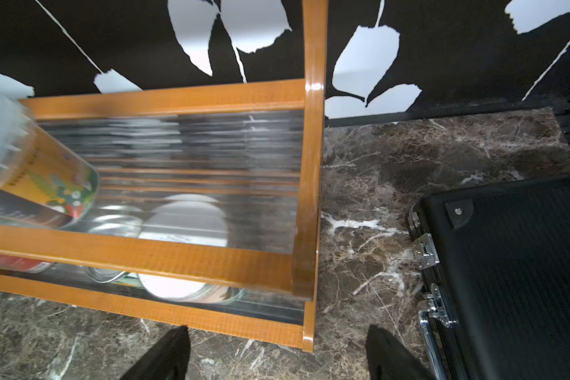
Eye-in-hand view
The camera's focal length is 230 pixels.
Give the lateral move that would center the gripper on the ribbed black case at pixel (521,280). -> Right by 7.9 inches.
if the hand moves 6 inches straight ahead, does it still fall short of the ribbed black case at pixel (521,280) -> No.
